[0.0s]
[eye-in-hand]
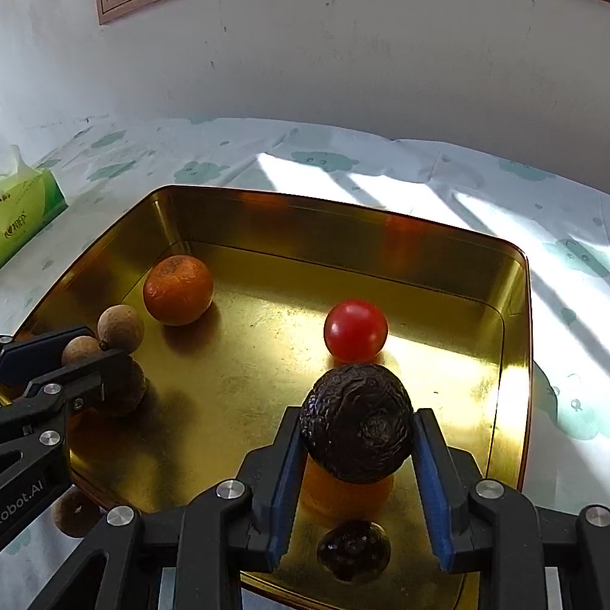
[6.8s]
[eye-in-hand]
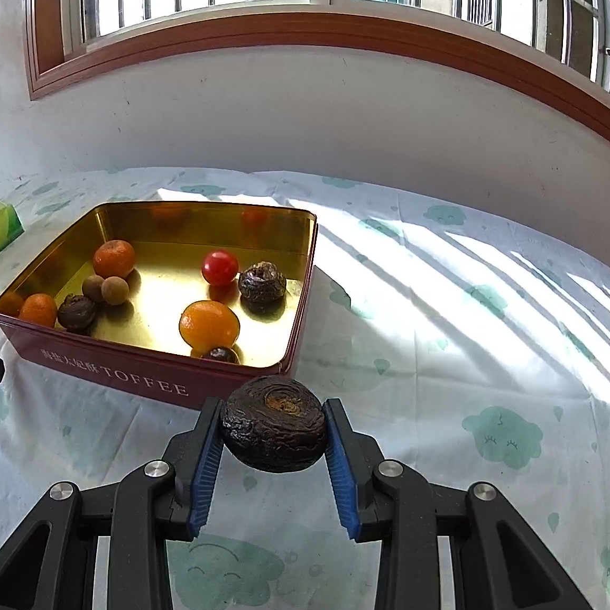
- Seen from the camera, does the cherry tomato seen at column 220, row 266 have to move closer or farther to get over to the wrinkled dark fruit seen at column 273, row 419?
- closer
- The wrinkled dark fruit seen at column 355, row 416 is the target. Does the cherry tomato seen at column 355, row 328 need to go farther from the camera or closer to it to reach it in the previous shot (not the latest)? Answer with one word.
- closer
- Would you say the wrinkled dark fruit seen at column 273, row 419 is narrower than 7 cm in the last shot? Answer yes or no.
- yes
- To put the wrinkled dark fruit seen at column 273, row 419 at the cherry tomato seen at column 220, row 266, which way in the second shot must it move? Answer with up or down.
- up
